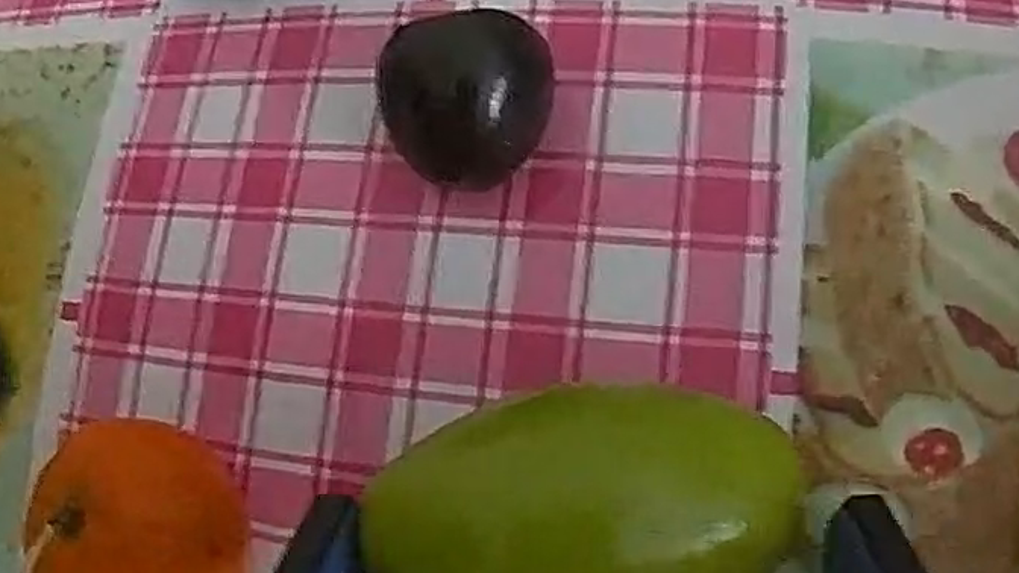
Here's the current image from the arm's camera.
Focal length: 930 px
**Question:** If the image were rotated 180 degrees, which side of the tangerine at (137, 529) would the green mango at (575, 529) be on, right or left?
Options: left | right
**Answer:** left

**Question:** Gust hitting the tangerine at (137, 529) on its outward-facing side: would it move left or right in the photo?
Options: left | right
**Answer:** right

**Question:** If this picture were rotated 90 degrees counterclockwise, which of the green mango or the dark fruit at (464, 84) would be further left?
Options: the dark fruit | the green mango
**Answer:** the dark fruit

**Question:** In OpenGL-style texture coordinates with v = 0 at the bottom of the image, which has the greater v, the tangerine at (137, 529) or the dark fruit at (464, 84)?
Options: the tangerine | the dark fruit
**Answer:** the dark fruit

